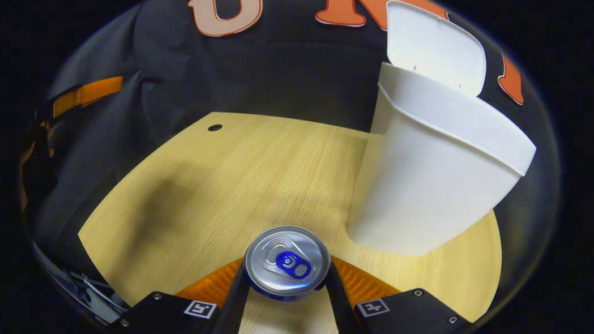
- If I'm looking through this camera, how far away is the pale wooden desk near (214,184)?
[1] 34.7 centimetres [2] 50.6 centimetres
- 1
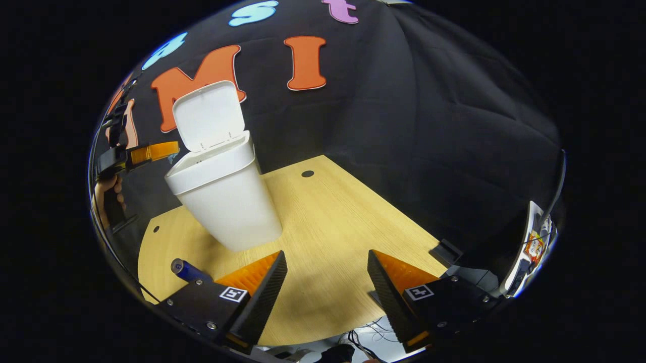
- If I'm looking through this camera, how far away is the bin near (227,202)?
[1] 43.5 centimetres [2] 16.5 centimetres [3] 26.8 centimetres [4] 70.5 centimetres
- 3
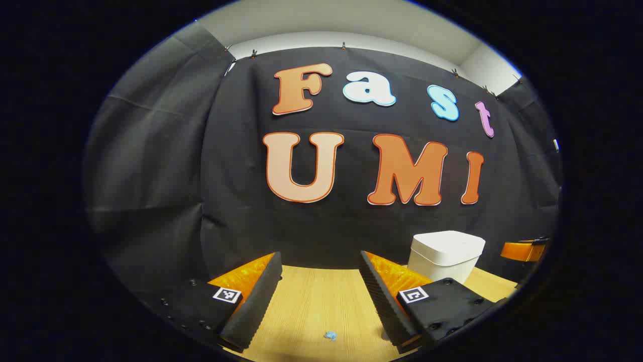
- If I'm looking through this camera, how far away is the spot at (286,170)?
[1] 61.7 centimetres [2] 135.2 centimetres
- 1
